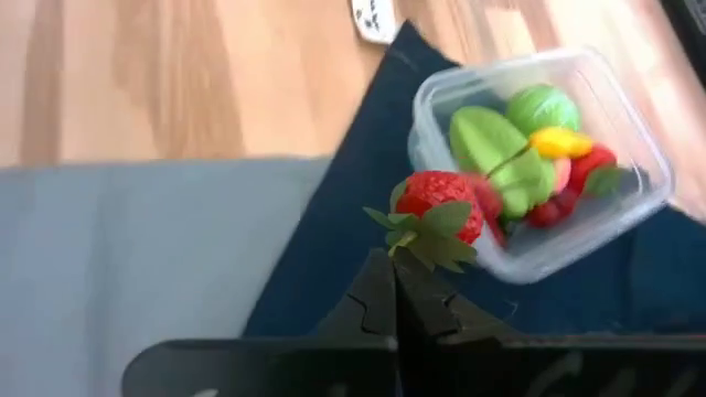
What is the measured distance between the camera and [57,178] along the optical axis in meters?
0.173

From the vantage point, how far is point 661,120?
0.353 metres

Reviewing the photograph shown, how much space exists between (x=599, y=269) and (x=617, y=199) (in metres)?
0.056

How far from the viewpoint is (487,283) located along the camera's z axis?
0.741 ft

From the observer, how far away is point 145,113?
197 millimetres

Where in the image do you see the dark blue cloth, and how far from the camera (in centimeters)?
(330, 265), 19.8 centimeters

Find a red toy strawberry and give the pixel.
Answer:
(438, 210)

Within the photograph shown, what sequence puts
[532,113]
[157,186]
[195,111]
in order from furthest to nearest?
[532,113] > [195,111] > [157,186]

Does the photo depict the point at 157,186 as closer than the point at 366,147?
Yes

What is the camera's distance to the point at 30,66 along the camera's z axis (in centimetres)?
18.6

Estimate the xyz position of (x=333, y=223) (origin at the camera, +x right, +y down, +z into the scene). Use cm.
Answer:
(-1.2, 1.2, 20.6)

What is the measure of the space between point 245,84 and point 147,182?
8.3 cm

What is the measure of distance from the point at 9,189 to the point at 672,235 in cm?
44.6

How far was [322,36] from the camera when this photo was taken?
25.2 centimetres

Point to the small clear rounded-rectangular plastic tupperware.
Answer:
[618, 210]

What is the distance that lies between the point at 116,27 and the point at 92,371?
0.609 feet

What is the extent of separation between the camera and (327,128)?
22.9 cm

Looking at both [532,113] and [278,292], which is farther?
[532,113]

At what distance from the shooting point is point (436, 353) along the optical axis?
62 millimetres

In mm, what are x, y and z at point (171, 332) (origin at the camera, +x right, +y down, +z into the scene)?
(-86, 61, 167)
